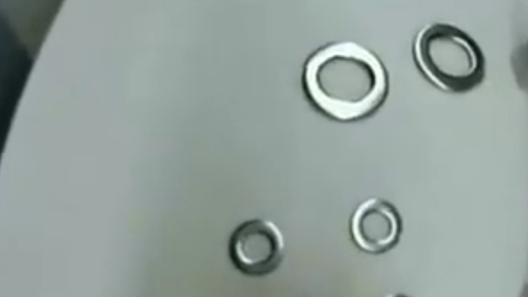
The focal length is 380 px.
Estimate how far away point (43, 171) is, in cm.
13.9
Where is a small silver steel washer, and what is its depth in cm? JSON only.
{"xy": [372, 207], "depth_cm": 13.3}
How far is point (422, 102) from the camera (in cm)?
14.5
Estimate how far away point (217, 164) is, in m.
0.14
